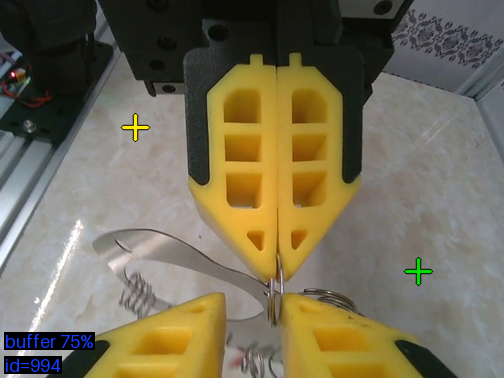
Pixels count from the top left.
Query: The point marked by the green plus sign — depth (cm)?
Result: 40.3 cm
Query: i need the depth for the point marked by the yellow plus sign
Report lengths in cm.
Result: 41.2 cm
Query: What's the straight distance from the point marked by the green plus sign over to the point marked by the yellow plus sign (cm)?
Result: 42.0 cm
